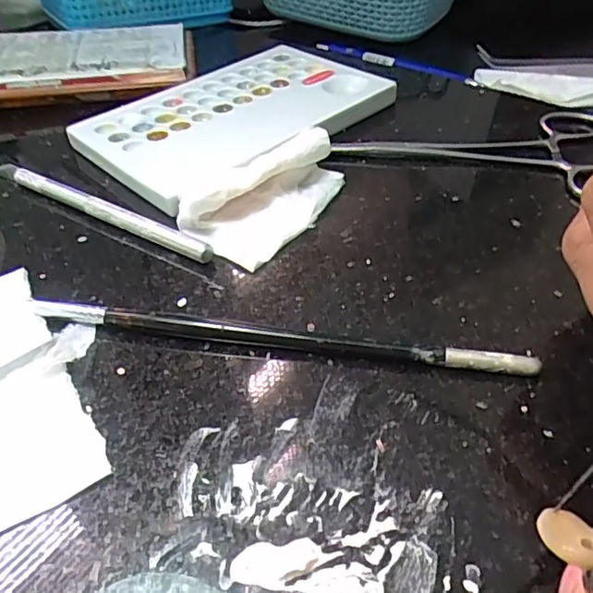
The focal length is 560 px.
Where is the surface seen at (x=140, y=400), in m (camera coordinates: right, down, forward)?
(-0.048, 0.032, 0.171)

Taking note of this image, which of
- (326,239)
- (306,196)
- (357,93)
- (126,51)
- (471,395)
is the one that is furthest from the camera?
(126,51)

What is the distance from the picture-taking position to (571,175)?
0.807ft

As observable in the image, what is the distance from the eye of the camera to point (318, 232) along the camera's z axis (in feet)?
0.75

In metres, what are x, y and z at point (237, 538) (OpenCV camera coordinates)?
(-0.015, 0.060, 0.138)

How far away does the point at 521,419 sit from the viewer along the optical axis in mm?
160

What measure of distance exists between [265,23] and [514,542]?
1.530 ft

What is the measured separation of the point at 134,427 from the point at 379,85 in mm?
228

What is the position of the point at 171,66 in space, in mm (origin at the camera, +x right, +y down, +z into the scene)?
(-75, -137, 331)

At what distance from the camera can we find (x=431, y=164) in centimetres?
26.3

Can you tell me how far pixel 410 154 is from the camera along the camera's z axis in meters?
0.27

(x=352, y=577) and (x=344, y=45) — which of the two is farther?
(x=344, y=45)

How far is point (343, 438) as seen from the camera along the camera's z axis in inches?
6.22

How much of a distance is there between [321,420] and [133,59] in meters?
0.28

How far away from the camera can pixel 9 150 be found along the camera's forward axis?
34.3 cm

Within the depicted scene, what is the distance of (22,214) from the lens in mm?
249

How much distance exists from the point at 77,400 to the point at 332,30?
0.39 meters

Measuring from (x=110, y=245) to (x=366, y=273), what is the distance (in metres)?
0.11

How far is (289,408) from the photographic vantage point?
0.545 feet

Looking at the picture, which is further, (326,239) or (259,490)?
(326,239)

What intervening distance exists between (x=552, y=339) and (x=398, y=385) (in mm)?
55

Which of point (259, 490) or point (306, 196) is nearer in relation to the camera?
point (259, 490)

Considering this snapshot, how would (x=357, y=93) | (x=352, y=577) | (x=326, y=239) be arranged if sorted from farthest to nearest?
(x=357, y=93), (x=326, y=239), (x=352, y=577)
